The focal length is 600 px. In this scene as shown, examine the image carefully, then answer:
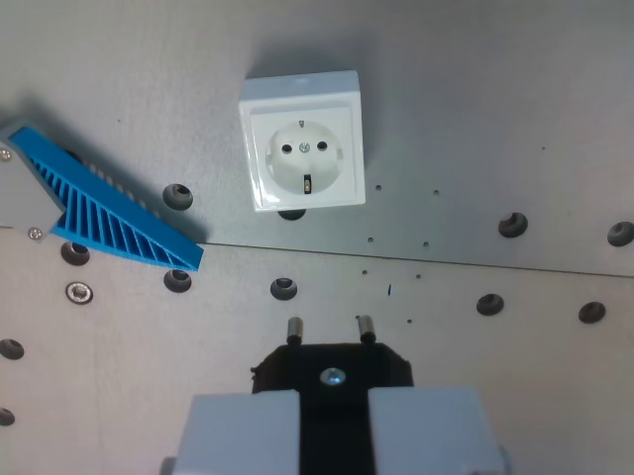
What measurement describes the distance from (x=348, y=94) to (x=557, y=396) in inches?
11.33

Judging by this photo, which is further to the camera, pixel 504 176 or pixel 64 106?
pixel 504 176

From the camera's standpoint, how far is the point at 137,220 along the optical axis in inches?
13.51

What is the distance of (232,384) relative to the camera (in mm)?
433

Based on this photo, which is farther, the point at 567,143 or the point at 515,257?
the point at 515,257

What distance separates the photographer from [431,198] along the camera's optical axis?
14.40 inches

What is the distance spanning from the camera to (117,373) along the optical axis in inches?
16.86

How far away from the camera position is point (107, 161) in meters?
0.351

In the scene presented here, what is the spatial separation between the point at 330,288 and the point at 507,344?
5.25 inches

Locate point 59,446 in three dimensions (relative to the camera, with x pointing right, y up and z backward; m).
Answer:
(-0.198, -0.156, -0.460)

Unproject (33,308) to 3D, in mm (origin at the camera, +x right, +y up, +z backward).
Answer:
(-191, -44, -403)

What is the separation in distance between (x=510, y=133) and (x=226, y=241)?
0.182 m

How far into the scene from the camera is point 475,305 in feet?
1.327

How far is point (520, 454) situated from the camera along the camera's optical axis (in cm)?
46.9

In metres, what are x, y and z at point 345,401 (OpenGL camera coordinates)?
(0.005, -0.029, -0.111)

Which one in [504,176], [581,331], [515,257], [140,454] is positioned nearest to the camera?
[504,176]

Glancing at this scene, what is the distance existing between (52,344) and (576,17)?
38.3 centimetres

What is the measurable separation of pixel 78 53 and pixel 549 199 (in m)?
0.282

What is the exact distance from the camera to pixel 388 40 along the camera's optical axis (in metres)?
0.320

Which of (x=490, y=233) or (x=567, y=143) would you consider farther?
(x=490, y=233)

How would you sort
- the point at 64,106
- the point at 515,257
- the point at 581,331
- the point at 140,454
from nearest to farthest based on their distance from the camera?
the point at 64,106 → the point at 515,257 → the point at 581,331 → the point at 140,454

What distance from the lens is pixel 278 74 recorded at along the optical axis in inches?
12.88

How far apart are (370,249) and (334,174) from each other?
85 millimetres
